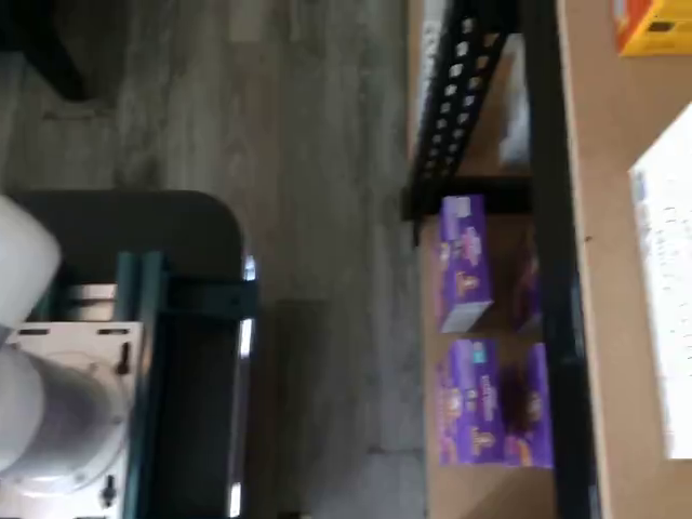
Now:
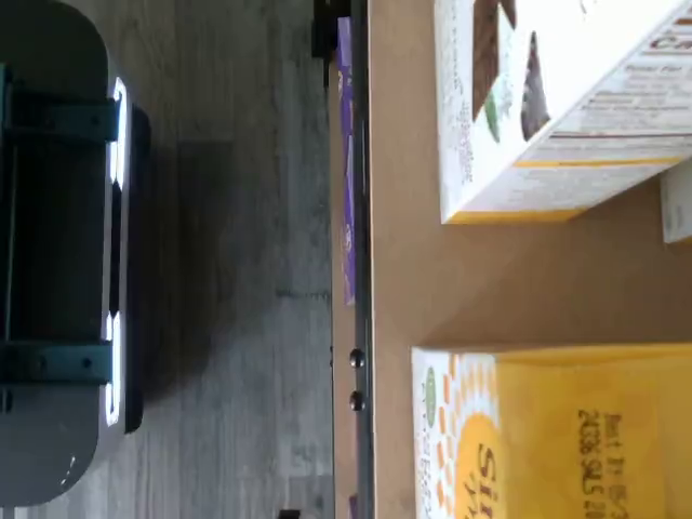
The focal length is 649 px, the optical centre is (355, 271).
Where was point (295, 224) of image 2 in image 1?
[386, 380]
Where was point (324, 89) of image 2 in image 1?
[413, 249]
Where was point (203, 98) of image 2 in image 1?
[300, 260]
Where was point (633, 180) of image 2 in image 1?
out of view
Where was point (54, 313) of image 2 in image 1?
[184, 485]
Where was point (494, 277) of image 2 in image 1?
out of view
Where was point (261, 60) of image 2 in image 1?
[354, 224]
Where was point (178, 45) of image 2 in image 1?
[279, 212]
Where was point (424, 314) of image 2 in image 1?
out of view
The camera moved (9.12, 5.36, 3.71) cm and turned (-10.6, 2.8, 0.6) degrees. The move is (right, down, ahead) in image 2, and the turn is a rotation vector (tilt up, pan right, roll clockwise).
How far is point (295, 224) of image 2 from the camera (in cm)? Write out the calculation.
In image 1: (386, 380)
Lens distortion: small
With the camera's turn undone = (386, 380) rotated by (10.6, -2.8, -0.6) degrees = (354, 259)
Shift in x = 354 - 295 = 59 px
Pixels from centre = 354 - 355 = -1 px
Depth = (focal length * move right - pixels from centre * move ahead) / shift = (649 * 9.12 - (-1) * 3.71) / 59 = (5918.88 - (-3.71)) / 59 = 5922.59 / 59 = 100.4 cm
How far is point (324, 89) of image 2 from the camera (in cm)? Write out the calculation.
In image 1: (413, 249)
Lens distortion: small
With the camera's turn undone = (413, 249) rotated by (10.6, -2.8, -0.6) degrees = (381, 126)
Shift in x = 381 - 324 = 57 px
Pixels from centre = 381 - 355 = 26 px
Depth = (focal length * move right - pixels from centre * move ahead) / shift = (649 * 9.12 - 26 * 3.71) / 57 = (5918.88 - 96.46) / 57 = 5822.42 / 57 = 102.1 cm
